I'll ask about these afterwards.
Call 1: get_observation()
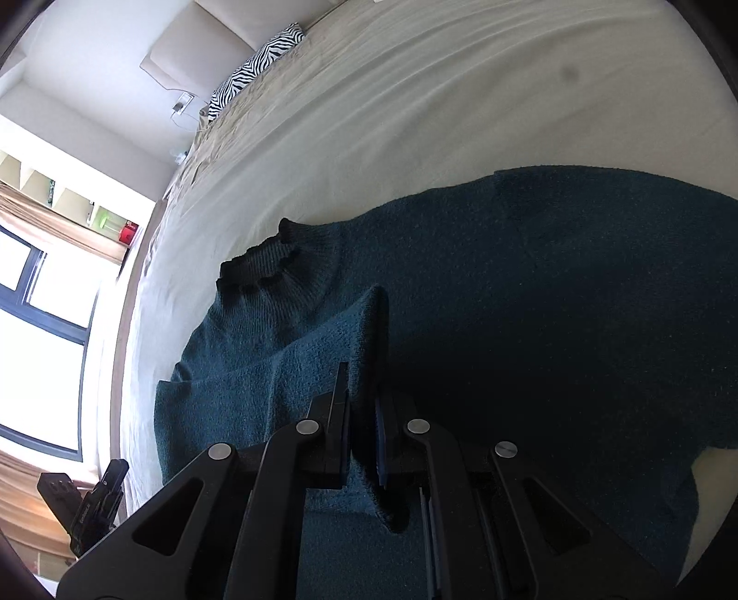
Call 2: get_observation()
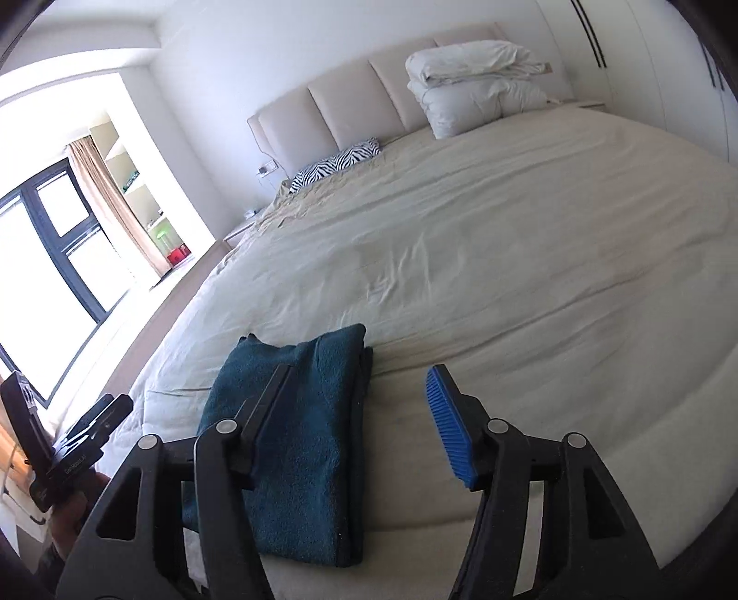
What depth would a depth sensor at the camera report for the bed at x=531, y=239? about 35.6 centimeters
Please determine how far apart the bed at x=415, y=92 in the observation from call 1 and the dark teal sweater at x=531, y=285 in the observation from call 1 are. about 18.8 centimeters
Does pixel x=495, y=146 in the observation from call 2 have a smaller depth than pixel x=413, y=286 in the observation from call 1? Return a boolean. false
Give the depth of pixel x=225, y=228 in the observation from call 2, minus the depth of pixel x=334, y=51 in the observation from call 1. 162.6 centimeters
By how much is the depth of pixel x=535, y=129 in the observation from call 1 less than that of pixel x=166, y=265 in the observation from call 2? 186.6 centimeters
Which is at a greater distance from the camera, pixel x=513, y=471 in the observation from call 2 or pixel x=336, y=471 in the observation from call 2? pixel x=336, y=471 in the observation from call 2
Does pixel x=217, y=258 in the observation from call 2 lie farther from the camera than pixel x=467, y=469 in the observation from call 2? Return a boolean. true
